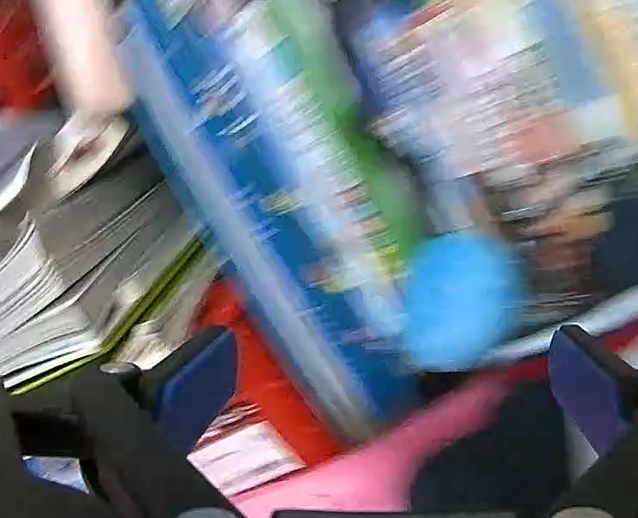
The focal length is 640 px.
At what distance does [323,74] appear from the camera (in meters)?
0.336

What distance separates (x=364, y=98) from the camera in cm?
34.5

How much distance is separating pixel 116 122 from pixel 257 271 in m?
0.112

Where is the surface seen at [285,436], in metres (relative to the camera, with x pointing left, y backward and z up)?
(0.022, -0.382, -0.108)

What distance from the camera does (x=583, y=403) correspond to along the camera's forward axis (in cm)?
11.6

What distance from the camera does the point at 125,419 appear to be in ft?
0.285

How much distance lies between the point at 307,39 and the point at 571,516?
30.7 centimetres

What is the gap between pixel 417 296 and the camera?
13.61 inches

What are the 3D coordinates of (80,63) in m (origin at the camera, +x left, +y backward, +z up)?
(0.129, -0.313, 0.099)

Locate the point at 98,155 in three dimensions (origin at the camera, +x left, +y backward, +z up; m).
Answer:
(0.122, -0.333, 0.054)

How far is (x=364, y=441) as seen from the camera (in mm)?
396

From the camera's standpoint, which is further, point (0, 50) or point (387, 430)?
point (387, 430)

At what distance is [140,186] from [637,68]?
12.47 inches

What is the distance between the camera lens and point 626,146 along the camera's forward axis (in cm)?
37.8

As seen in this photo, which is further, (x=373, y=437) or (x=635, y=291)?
(x=373, y=437)

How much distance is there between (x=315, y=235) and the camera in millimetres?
356

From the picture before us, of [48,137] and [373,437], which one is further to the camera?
[373,437]

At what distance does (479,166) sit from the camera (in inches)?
14.53

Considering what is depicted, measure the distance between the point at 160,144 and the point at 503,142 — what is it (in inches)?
7.81

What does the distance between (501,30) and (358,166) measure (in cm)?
11.7

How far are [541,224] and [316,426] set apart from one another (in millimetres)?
185
